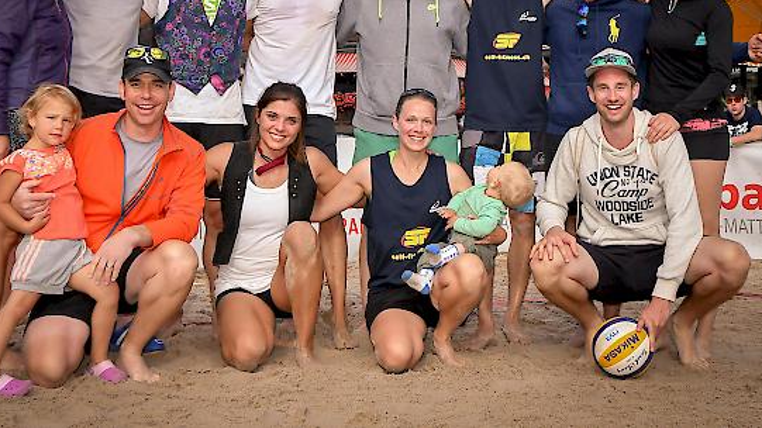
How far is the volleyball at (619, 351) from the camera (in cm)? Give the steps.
Opposite edges: (622, 316), (622, 379)
Actual span ≈ 28.9 cm
Span in the image = 379 - 316 = 63 px
Focal length ≈ 820 px
Distance from the camera = focal length × actual span / span in the image = 820 × 28.9 / 63 = 376.2 cm
